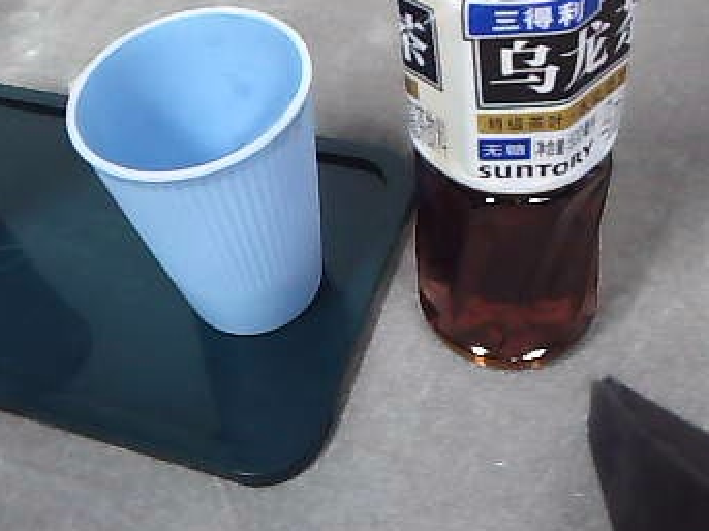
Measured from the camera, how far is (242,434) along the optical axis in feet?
1.11

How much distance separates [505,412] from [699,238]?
0.10 m

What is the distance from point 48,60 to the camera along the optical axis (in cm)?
48.4

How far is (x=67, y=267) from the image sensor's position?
0.39 m

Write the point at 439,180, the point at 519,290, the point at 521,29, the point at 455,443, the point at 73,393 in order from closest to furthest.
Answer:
the point at 521,29 < the point at 439,180 < the point at 519,290 < the point at 455,443 < the point at 73,393

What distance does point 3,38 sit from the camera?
50.0cm

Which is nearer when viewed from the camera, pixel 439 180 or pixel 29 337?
pixel 439 180

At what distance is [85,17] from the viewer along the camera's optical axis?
1.647ft

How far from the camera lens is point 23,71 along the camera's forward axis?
48.1 cm

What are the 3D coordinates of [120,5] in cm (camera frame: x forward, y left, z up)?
(50.5, 13.1, 14.6)

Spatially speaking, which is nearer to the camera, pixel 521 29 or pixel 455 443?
pixel 521 29

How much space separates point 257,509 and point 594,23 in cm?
19.5

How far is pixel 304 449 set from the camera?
13.00 inches

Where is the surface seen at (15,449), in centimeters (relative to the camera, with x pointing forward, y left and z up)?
(34.8, 12.7, -6.9)

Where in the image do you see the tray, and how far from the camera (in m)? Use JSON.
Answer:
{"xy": [69, 358], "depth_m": 0.365}

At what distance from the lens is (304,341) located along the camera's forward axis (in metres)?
0.36

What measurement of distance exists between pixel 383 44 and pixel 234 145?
5.13 inches

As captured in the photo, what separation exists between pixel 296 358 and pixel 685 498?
257 mm
